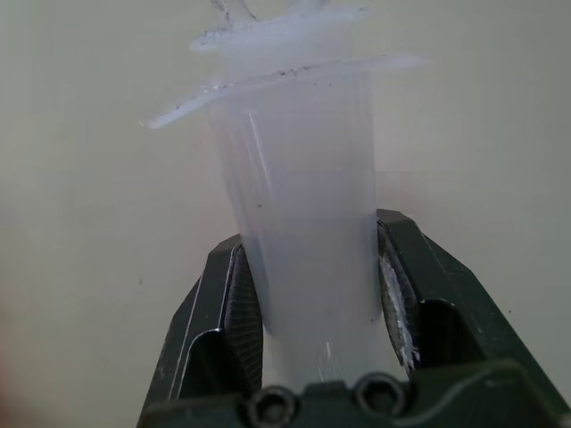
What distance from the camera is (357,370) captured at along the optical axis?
87 millimetres

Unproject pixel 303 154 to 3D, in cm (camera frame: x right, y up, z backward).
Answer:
(0.4, 1.2, -7.1)

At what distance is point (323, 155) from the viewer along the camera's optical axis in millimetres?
72

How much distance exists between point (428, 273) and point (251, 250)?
3.7cm

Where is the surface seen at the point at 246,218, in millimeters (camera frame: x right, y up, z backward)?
(-8, -1, -77)

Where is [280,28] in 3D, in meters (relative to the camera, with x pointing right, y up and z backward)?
(0.000, 0.040, -0.077)

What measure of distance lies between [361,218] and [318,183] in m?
0.01

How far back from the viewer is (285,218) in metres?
0.07

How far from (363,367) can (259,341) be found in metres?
0.03

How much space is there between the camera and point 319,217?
0.07 m

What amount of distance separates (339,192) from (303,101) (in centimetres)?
1.9

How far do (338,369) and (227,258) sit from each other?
0.04 metres

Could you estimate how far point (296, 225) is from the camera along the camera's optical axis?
0.07 meters

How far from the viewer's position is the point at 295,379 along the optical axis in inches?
3.40

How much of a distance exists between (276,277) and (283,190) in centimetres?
2.0

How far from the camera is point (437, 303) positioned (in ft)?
0.20

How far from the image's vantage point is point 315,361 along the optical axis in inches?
3.38

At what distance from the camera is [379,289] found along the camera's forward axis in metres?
0.08
